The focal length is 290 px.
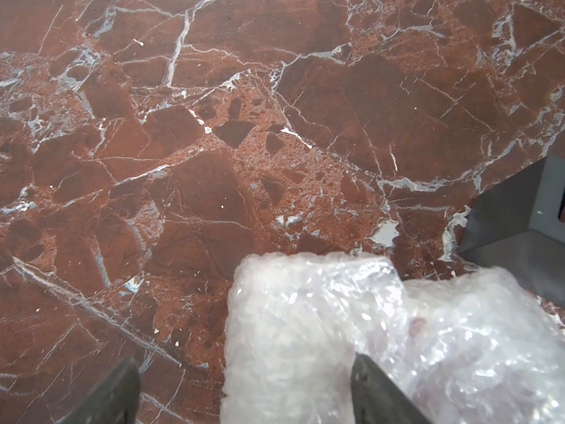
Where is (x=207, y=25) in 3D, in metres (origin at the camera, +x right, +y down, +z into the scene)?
(-0.069, -0.160, 0.257)

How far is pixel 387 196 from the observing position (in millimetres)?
217

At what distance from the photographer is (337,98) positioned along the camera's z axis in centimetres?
24.0

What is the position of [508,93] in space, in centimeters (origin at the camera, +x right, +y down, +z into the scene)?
(17.2, -8.6, 25.0)

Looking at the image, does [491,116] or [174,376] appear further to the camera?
[491,116]

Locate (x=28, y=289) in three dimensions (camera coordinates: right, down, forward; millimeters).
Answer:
(-173, 50, 178)

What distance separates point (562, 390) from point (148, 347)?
18.6cm

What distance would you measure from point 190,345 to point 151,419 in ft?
0.14

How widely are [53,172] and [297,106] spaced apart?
0.650ft

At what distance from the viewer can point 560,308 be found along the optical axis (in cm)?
20.4

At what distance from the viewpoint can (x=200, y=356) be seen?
176 mm

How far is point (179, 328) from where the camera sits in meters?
0.18

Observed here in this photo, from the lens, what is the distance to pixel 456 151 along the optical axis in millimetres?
232

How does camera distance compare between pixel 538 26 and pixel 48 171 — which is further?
pixel 538 26

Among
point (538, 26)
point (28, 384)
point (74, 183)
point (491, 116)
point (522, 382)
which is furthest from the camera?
point (538, 26)

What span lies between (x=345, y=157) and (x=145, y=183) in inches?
5.92

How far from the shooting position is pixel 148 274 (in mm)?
188

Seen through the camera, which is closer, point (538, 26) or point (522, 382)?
point (522, 382)

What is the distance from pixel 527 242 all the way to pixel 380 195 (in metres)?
0.08

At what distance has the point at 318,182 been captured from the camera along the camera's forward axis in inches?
8.54

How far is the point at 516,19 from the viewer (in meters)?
0.28

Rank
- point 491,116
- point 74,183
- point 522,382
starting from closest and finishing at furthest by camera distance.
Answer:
point 522,382 → point 74,183 → point 491,116

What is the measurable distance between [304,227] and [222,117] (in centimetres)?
10.5
